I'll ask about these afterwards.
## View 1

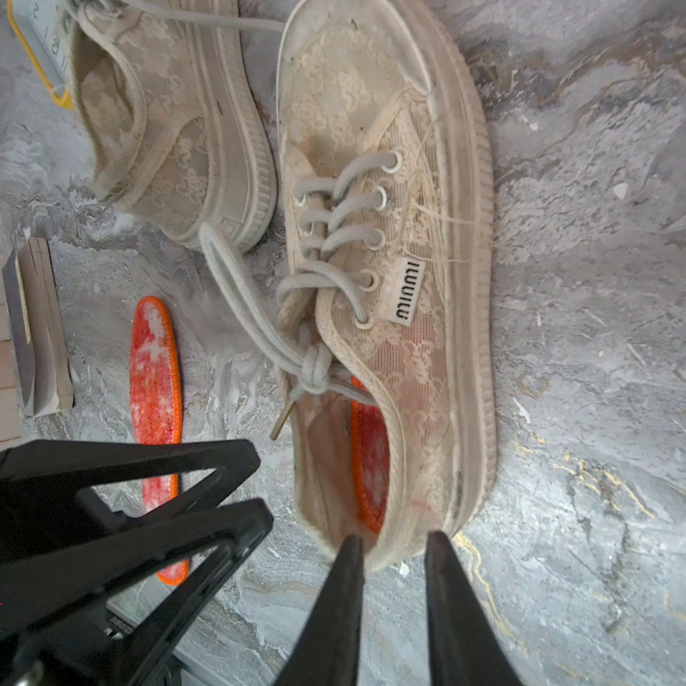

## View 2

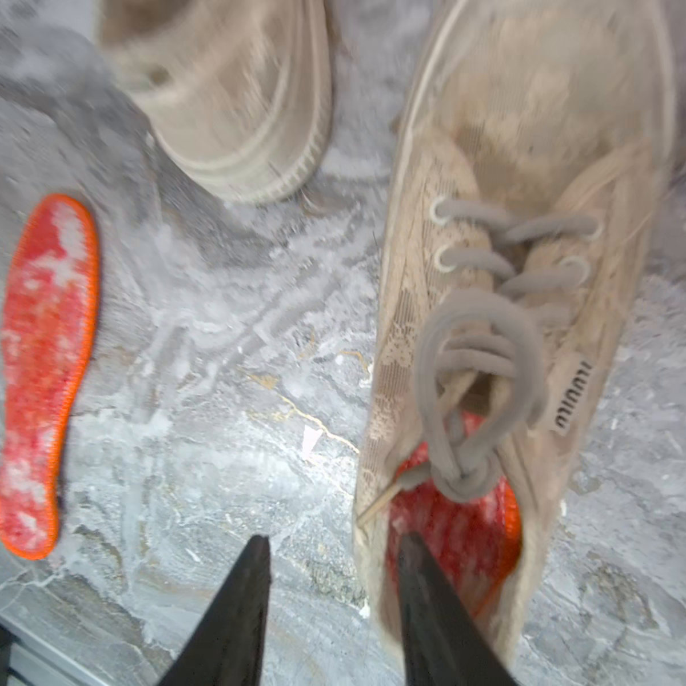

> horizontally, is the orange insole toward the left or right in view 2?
left
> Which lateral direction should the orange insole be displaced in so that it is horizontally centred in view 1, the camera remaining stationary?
right
